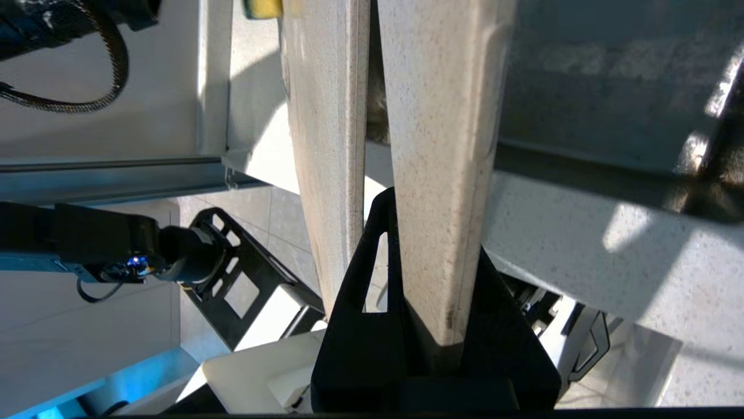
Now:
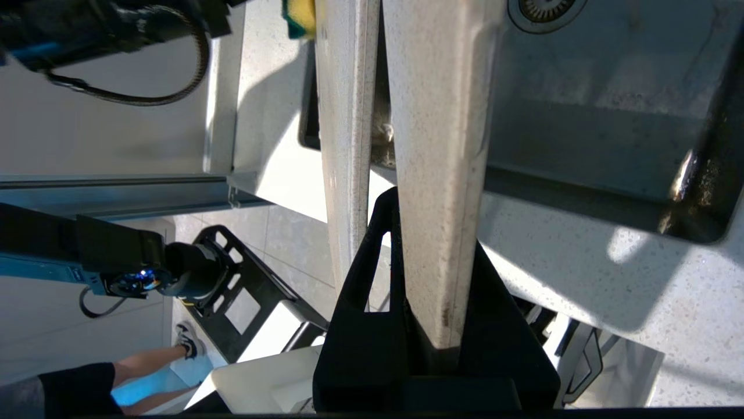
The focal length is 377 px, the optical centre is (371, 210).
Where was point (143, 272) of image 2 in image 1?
[135, 259]
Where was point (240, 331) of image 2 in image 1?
[240, 316]
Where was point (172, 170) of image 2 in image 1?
[164, 152]
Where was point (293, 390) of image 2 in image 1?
[290, 379]
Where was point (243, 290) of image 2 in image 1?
[241, 273]
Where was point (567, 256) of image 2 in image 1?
[578, 239]
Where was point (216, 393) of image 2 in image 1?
[207, 386]
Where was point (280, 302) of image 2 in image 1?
[279, 286]
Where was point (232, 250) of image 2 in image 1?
[230, 233]
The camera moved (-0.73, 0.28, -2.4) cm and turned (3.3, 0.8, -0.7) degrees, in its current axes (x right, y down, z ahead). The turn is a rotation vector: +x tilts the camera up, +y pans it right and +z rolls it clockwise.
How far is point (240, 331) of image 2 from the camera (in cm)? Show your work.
In image 1: (240, 316)
Lens distortion: small
With the camera's turn undone = (240, 316) rotated by (-3.3, -0.8, 0.7) degrees = (230, 339)
Disparity in x = 230 - 240 = -10 px
Pixels from centre = 230 - 371 = -141 px
Depth = (focal length × move right - pixels from centre × move ahead) / disparity = (377 × (-0.73) - (-141) × (-2.4)) / (-10) = (-275.21 - 338.4) / (-10) = -613.61 / (-10) = 61.4 cm
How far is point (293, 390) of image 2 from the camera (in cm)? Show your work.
In image 1: (290, 379)
Lens distortion: small
With the camera's turn undone = (290, 379) rotated by (-3.3, -0.8, 0.7) degrees = (280, 405)
Disparity in y = 405 - 390 = 15 px
Pixels from centre = 405 - 210 = 195 px
Depth = (focal length × move down - pixels from centre × move ahead) / disparity = (377 × 0.28 - 195 × (-2.4)) / 15 = (105.56 - (-468)) / 15 = 573.56 / 15 = 38.2 cm
